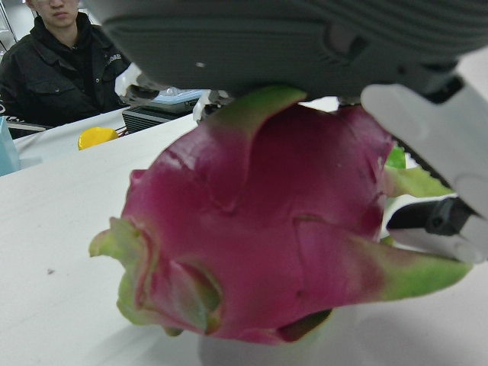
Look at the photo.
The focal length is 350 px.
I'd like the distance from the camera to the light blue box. From the lens, the light blue box is about 67.2cm away.
